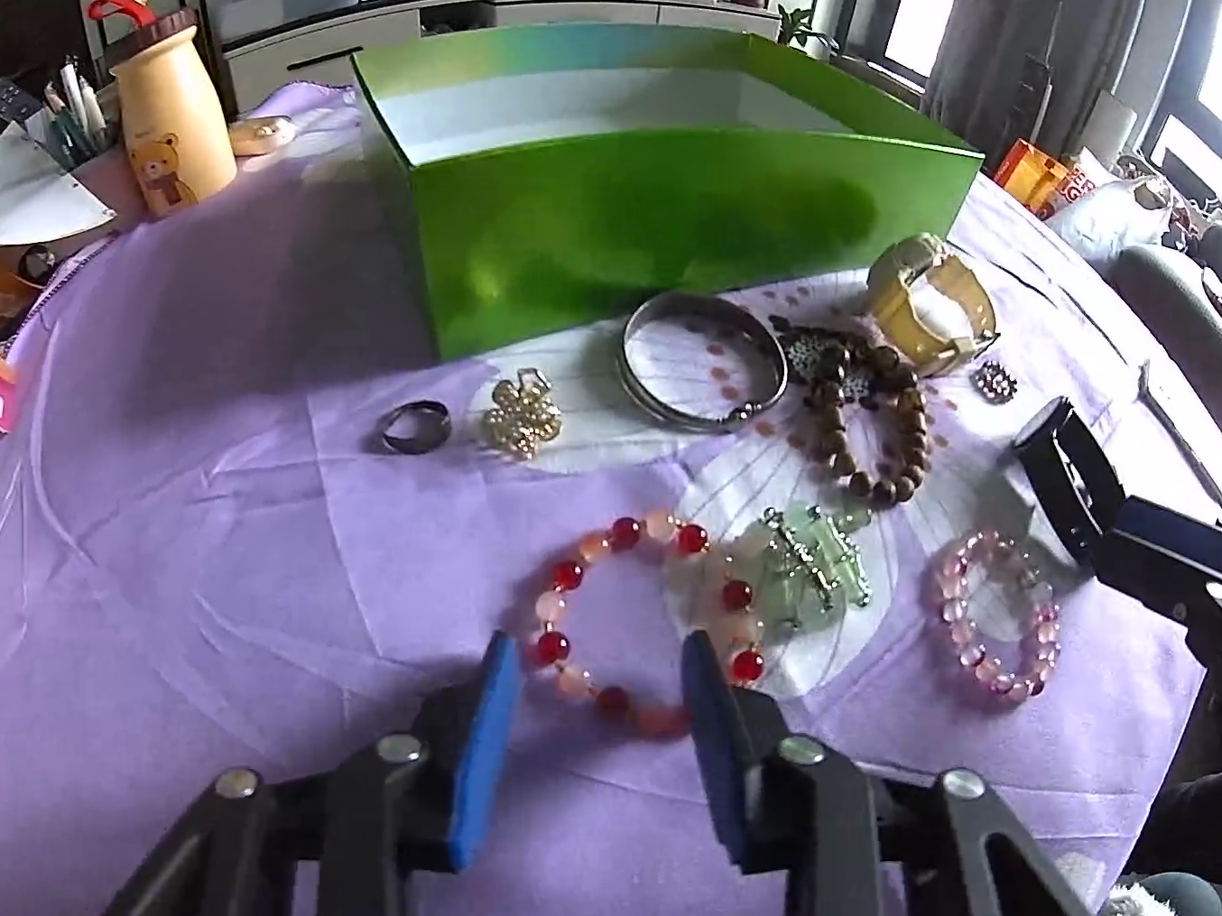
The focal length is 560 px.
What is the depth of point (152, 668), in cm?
11.4
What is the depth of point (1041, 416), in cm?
17.0
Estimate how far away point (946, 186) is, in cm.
19.8
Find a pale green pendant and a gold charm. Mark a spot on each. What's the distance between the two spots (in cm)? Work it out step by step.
Pale green pendant: pixel (814, 569), depth ≈ 13.9 cm
Gold charm: pixel (521, 412), depth ≈ 15.8 cm
Gap in the image plane ≈ 9.1 cm
Depth gap = 15.8 - 13.9 = 1.9 cm
Total distance = sqrt(gap in the image plane^2 + depth gap^2) = sqrt(9.1^2 + 1.9^2) = 9.3 cm
